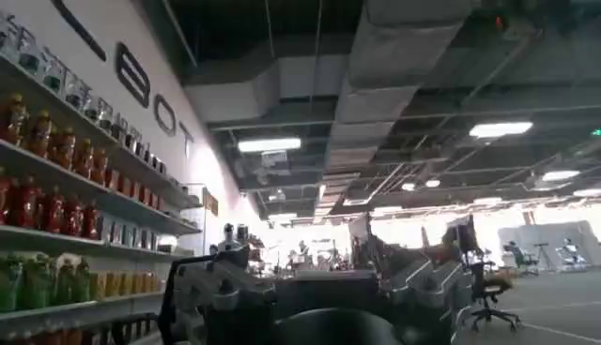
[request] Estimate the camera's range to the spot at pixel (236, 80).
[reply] 24.8 inches
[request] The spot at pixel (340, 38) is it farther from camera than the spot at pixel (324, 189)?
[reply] no
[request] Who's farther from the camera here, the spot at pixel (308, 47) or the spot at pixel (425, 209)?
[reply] the spot at pixel (425, 209)
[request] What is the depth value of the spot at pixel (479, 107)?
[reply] 29.6 inches
